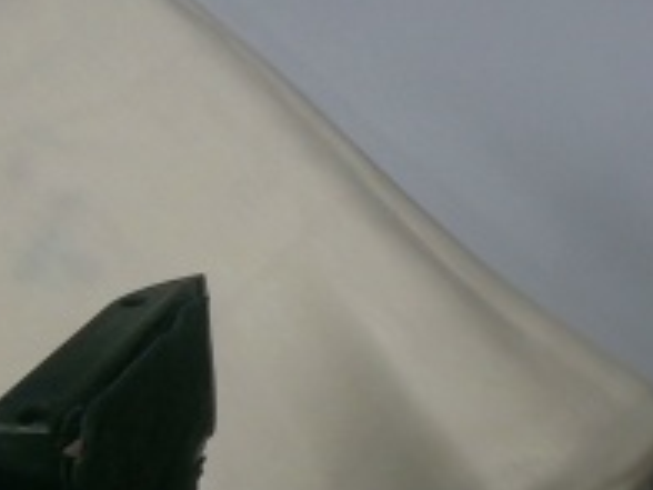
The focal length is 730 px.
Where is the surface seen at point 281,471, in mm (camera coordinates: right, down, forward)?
(-8, 43, 139)

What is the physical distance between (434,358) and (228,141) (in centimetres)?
8.2

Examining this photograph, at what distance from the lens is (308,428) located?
142 millimetres

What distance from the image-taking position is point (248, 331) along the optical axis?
0.517 feet

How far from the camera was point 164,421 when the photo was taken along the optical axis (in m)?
0.09

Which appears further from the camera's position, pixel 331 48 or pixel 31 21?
pixel 31 21

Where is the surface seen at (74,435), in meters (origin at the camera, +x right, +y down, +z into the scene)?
(-0.022, 0.017, 0.066)

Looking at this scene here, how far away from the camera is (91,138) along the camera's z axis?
0.665 feet

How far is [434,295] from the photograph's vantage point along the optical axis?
0.491ft

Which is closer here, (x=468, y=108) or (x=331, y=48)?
(x=468, y=108)

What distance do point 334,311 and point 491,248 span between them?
0.04m

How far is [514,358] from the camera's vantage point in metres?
0.14

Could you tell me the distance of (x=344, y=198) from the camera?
0.555 ft

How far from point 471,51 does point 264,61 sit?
5.6 cm

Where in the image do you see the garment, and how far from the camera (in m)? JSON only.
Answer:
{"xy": [221, 168], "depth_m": 0.185}

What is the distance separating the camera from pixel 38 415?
0.07 metres

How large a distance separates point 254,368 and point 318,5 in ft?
0.36

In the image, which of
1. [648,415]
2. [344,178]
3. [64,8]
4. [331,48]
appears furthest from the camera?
[64,8]
